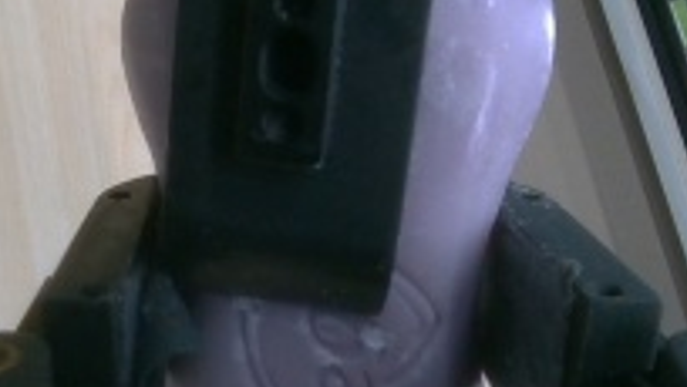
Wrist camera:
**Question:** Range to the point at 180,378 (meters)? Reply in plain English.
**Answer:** In camera coordinates, the point at 180,378 has a depth of 0.082 meters.

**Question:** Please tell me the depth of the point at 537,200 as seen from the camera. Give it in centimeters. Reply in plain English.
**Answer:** Measured from the camera, the point at 537,200 is 9.4 centimeters away.

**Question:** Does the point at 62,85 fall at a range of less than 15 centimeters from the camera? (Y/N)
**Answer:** N

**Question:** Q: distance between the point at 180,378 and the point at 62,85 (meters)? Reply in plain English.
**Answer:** The estimated distance from the point at 62,85 to the point at 180,378 is 0.202 meters.

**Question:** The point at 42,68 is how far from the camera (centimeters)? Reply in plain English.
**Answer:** From the viewpoint of this photo, the point at 42,68 is 24.8 centimeters away.

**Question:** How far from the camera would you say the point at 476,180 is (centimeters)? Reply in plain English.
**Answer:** From where the picture was taken, the point at 476,180 is about 8.2 centimeters away.

